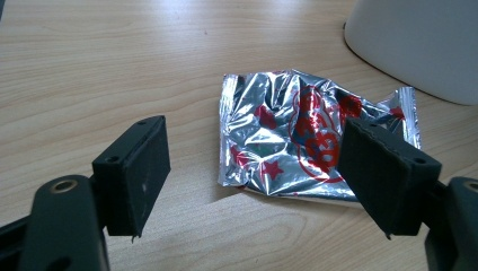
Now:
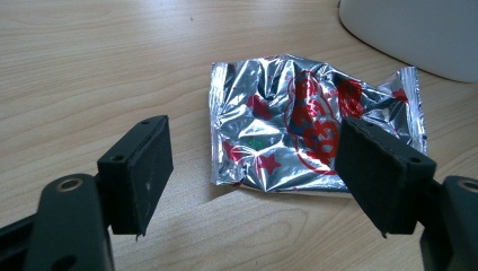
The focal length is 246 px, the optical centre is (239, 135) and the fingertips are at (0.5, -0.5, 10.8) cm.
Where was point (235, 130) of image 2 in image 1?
[242, 137]
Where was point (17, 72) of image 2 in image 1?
[45, 74]
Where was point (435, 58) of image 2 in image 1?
[433, 80]
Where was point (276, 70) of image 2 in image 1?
[283, 84]
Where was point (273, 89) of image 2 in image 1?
[279, 101]
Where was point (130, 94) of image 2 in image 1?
[146, 99]
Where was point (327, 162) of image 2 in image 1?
[327, 170]
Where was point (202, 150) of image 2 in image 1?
[210, 154]
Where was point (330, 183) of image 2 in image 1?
[329, 191]
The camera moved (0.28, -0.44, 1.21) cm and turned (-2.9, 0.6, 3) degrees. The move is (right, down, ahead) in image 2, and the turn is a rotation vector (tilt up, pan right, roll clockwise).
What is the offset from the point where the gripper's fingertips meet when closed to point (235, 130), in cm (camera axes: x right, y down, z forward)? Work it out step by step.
In image 1: (242, 137)
Lens distortion: small
Without the rotation = (242, 137) rotated by (2.9, -0.6, -3) degrees = (239, 124)
Parallax in y = 124 − 130 = -6 px, too small to triangulate
Depth by eye ≈ 16.3 cm
Right of the camera = (x − centre x) × depth / focal length = (235 − 239) × 16.3 / 246 = -0.3 cm
Down from the camera = (y − centre y) × depth / focal length = (130 − 135) × 16.3 / 246 = -0.3 cm
From the fingertips = (right, down, depth) − fingertips = (-0.3, -0.3, 16.3) − (0.5, -0.5, 10.8) = (-0.8, 0.2, 5.5) cm
Between the fingers? no
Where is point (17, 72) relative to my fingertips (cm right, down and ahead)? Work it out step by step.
In image 1: (45, 74)
Lens distortion: small
Without the rotation = (45, 74) rotated by (2.9, -0.6, -3) degrees = (35, 71)
Parallax in x = 35 − 17 = 18 px
Pixels from centre = 35 − 239 = -204 px
Depth = (focal length × move right − pixels from centre × move ahead) / parallax = (246 × 0.28 − (-204) × 1.21) / 18 = (68.88 − (-246.84)) / 18 = 315.72 / 18 = 17.5 cm
Right of the camera ≈ -16.0 cm
Down from the camera ≈ -4.6 cm
From the fingertips = (right, down, depth) − fingertips = (-16.0, -4.6, 17.5) − (0.5, -0.5, 10.8) = (-16.5, -4.1, 6.7) cm
Between the fingers? no
